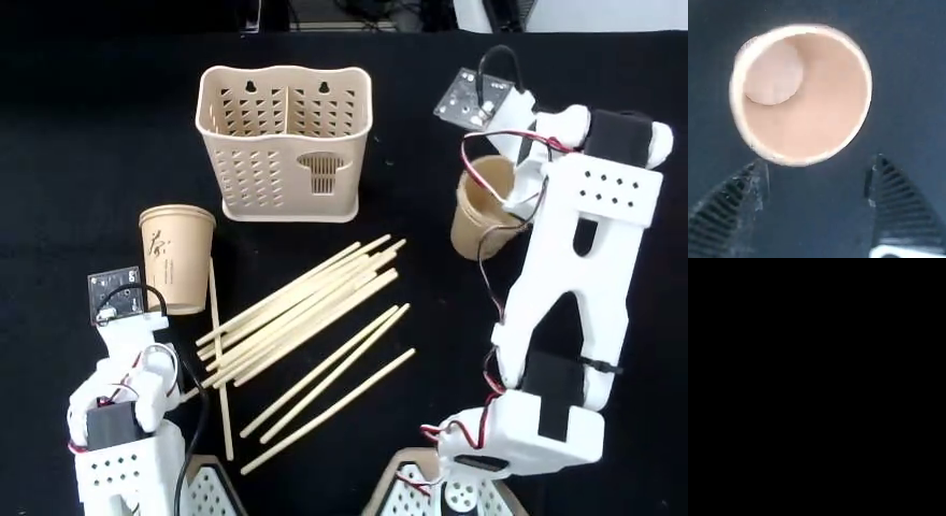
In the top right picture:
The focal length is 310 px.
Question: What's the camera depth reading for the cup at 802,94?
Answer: The depth of the cup at 802,94 is 23.9 cm.

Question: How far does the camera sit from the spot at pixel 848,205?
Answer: Seen from the camera, the spot at pixel 848,205 lies at a depth of 32.5 cm.

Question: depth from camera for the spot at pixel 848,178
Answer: The camera sees the spot at pixel 848,178 at a depth of 31.3 cm.

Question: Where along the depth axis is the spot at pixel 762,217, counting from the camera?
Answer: The spot at pixel 762,217 has a depth from the camera of 29.5 cm.

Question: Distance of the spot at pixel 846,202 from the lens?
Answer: Looking through the camera, the spot at pixel 846,202 is about 32.3 cm away.

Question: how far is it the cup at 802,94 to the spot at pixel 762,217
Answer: A string stretched from the cup at 802,94 to the spot at pixel 762,217 would measure 13.1 cm.

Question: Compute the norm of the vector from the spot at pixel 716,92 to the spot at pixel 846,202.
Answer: From the spot at pixel 716,92 to the spot at pixel 846,202 it is 17.4 cm.

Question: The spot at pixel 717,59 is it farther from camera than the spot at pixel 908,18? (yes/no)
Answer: No

